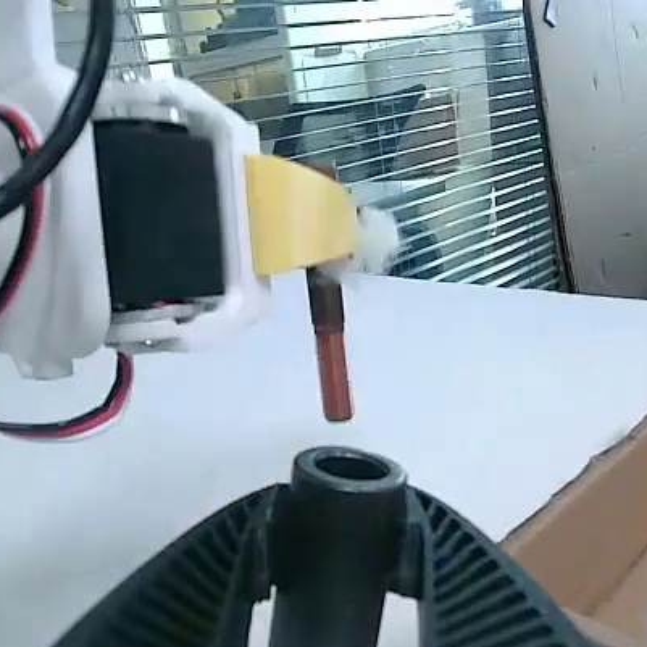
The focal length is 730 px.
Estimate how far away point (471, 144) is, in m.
1.11
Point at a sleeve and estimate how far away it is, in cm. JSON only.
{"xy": [336, 601], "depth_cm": 11.4}
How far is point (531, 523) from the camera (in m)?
0.18
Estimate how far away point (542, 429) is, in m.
0.31
